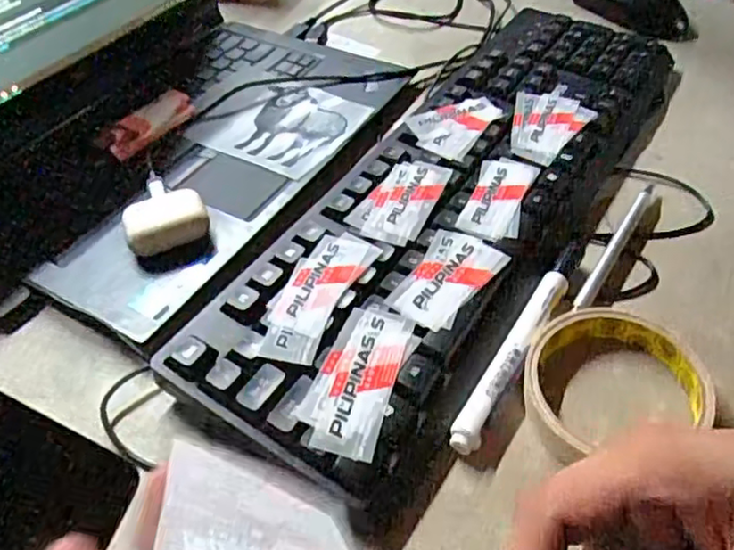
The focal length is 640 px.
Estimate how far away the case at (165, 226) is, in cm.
40.8
